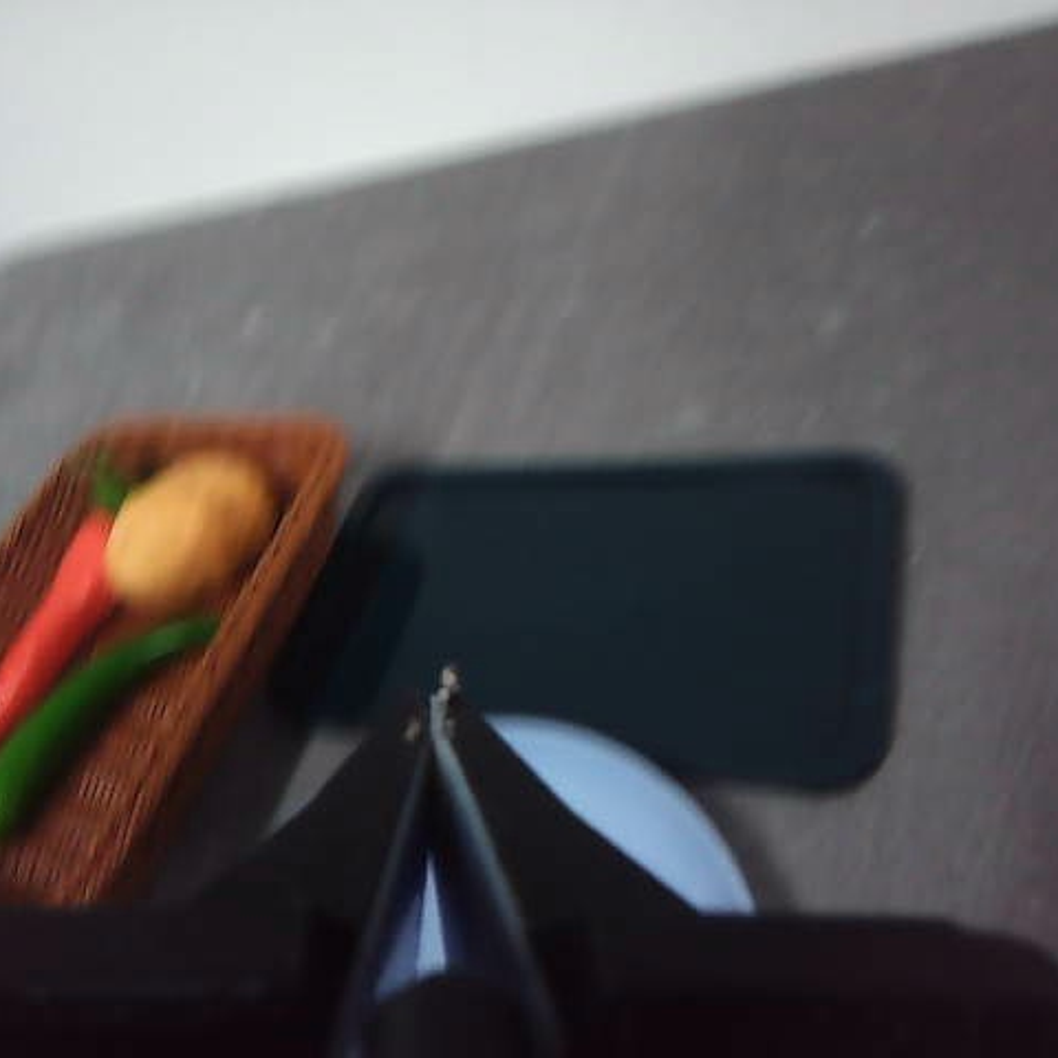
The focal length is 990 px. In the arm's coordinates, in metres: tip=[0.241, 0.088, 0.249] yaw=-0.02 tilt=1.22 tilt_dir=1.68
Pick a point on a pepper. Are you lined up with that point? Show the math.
Pepper: pixel (73, 730)
Where the gripper would land if it went straight down: below the picture
Gap right in the picture ≈ -0.249 m
Gap up in the picture ≈ 0.200 m
Picture right, in the arm's axes = (cos(yaw), sin(yaw)) = (cos(-0.02), sin(-0.02)) = (1.000, -0.020)
Picture up, in the arm's axes = (-sin(yaw), cos(yaw)) = (0.020, 1.000)
Move = gap right × picture right + gap up × picture up = -0.249 × (1.000, -0.020) + 0.200 × (0.020, 1.000) = (-0.245, 0.205) m
New position = tip + move = (0.241, 0.088) + (-0.245, 0.205) = (-0.004, 0.293) m
Distance to move = √((-0.245)² + 0.205²) = 0.319 m
Lined up (within 0.02 m)? 0.319 ≥ 0.02, so no
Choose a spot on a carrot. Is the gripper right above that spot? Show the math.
Carrot: pixel (42, 635)
Where the gripper would land if it went straight down: below the picture
Gap right in the picture ≈ -0.277 m
Gap up in the picture ≈ 0.256 m
Picture right, in the arm's axes = (cos(yaw), sin(yaw)) = (cos(-0.02), sin(-0.02)) = (1.000, -0.020)
Picture up, in the arm's axes = (-sin(yaw), cos(yaw)) = (0.020, 1.000)
Move = gap right × picture right + gap up × picture up = -0.277 × (1.000, -0.020) + 0.256 × (0.020, 1.000) = (-0.272, 0.262) m
New position = tip + move = (0.241, 0.088) + (-0.272, 0.262) = (-0.031, 0.350) m
Distance to move = √((-0.272)² + 0.262²) = 0.378 m
Lined up (within 0.02 m)? 0.378 ≥ 0.02, so no
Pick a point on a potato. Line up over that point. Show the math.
Potato: pixel (188, 527)
Where the gripper would land if it went straight down: below the picture
Gap right in the picture ≈ -0.183 m
Gap up in the picture ≈ 0.275 m
Picture right, in the arm's axes = (cos(yaw), sin(yaw)) = (cos(-0.02), sin(-0.02)) = (1.000, -0.020)
Picture up, in the arm's axes = (-sin(yaw), cos(yaw)) = (0.020, 1.000)
Move = gap right × picture right + gap up × picture up = -0.183 × (1.000, -0.020) + 0.275 × (0.020, 1.000) = (-0.177, 0.279) m
New position = tip + move = (0.241, 0.088) + (-0.177, 0.279) = (0.064, 0.367) m
Distance to move = √((-0.177)² + 0.279²) = 0.330 m
Lined up before moving (within 0.02 m)? 0.330 ≥ 0.02, so no
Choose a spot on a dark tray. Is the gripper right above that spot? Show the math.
Dark tray: pixel (635, 598)
Where the gripper would land if it went straight down: below the picture
Gap right in the picture ≈ 0.019 m
Gap up in the picture ≈ 0.217 m
Picture right, in the arm's axes = (cos(yaw), sin(yaw)) = (cos(-0.02), sin(-0.02)) = (1.000, -0.020)
Picture up, in the arm's axes = (-sin(yaw), cos(yaw)) = (0.020, 1.000)
Move = gap right × picture right + gap up × picture up = 0.019 × (1.000, -0.020) + 0.217 × (0.020, 1.000) = (0.023, 0.217) m
New position = tip + move = (0.241, 0.088) + (0.023, 0.217) = (0.264, 0.305) m
Distance to move = √(0.023² + 0.217²) = 0.218 m
Lined up (within 0.02 m)? 0.218 ≥ 0.02, so no
